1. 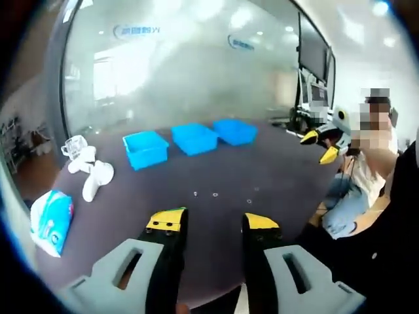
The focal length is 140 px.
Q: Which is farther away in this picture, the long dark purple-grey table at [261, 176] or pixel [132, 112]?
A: pixel [132, 112]
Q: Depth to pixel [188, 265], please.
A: 14.2 cm
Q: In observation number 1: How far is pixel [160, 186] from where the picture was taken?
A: 29.4 cm
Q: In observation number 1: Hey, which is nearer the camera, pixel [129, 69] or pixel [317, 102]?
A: pixel [129, 69]
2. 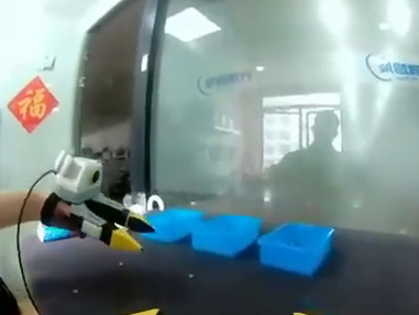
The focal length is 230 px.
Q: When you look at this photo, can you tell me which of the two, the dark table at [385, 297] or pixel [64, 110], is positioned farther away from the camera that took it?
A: pixel [64, 110]
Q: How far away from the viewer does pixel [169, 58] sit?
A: 106.9 cm
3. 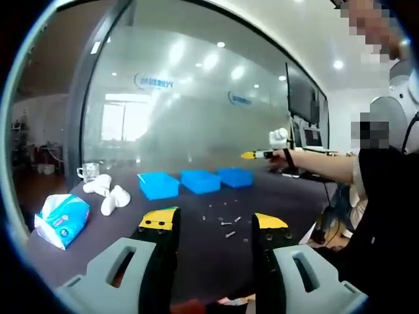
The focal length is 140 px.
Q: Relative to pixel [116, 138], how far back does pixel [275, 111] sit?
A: 65.4 cm
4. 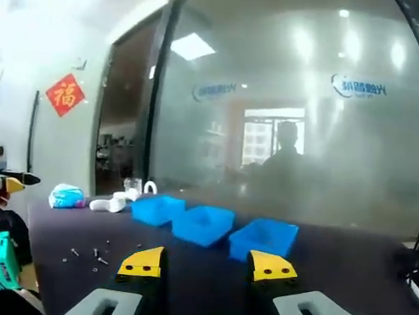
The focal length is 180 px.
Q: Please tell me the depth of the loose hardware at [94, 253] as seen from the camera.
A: 27.4 cm
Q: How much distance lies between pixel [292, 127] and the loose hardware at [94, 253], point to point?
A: 71.0 cm
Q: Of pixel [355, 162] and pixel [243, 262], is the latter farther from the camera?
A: no
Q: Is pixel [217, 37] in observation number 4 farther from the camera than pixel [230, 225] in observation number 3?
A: yes
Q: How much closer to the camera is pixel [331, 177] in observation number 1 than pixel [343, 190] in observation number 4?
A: 17.5 cm
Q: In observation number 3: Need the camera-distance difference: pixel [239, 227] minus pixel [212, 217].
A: -4.7 cm
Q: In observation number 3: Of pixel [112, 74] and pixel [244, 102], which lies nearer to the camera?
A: pixel [112, 74]
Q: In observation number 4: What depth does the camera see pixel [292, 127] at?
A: 61.3 cm
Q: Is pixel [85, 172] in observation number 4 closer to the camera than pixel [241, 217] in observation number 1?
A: no
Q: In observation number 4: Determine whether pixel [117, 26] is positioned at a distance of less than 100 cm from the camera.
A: no
